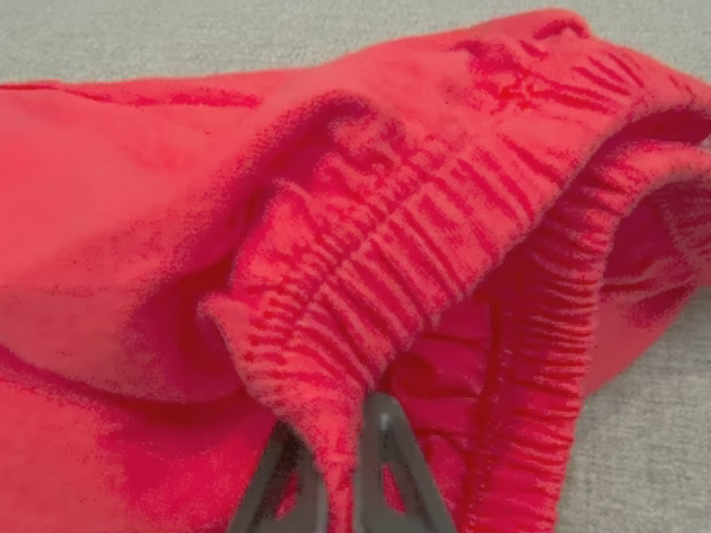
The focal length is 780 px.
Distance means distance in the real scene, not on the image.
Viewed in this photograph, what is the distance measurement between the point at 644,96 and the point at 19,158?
0.102 m

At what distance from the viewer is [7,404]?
0.112 meters

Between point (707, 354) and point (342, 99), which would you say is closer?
point (342, 99)

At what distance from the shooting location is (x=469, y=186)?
106 mm

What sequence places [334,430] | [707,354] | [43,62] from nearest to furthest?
[334,430]
[707,354]
[43,62]

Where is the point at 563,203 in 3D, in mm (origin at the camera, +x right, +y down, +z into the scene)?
(32, -9, 124)

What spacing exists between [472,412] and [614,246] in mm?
49

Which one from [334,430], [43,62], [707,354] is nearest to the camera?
[334,430]

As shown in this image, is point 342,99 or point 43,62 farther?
point 43,62

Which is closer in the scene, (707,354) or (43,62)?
(707,354)

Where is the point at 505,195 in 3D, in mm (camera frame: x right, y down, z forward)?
(20, -9, 106)

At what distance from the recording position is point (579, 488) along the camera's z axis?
0.504 ft

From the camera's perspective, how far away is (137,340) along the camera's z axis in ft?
0.336

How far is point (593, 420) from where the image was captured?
0.165 metres

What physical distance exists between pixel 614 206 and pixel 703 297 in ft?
0.258

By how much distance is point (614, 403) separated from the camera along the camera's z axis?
168mm

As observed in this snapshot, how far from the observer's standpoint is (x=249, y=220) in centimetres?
10.2

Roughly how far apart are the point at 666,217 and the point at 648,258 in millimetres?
12

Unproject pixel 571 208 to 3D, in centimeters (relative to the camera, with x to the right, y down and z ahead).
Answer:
(3.3, -0.9, 12.4)

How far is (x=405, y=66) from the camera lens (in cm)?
11.5

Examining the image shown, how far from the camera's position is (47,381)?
0.370 feet
